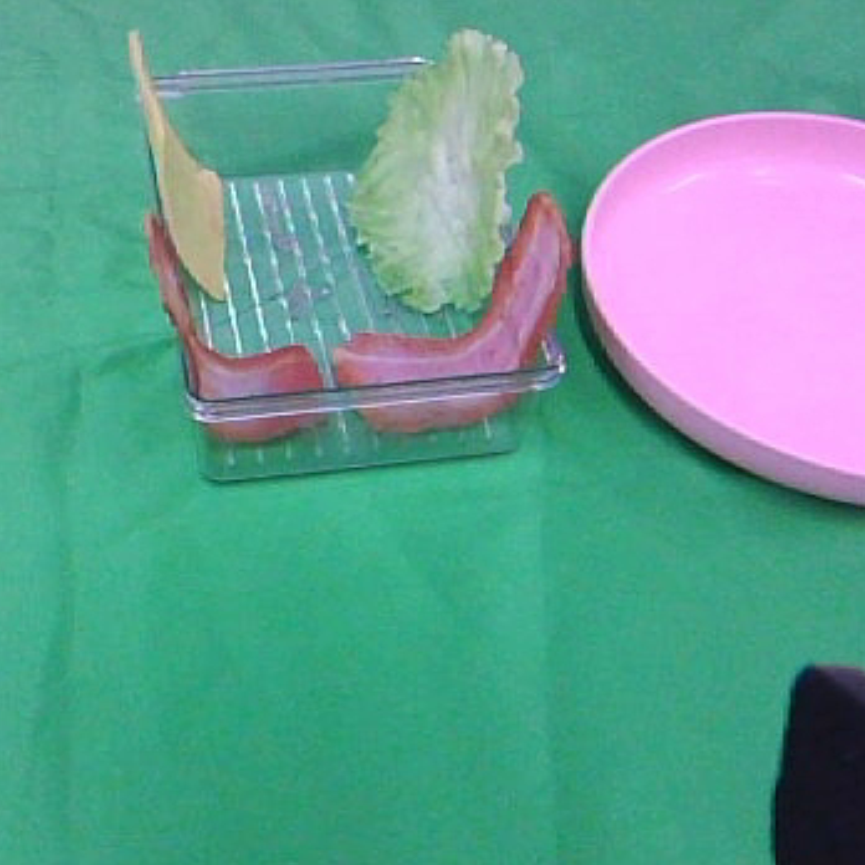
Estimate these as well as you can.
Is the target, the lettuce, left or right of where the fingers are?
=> Right.
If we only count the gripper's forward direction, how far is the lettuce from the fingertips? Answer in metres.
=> 0.392 meters.
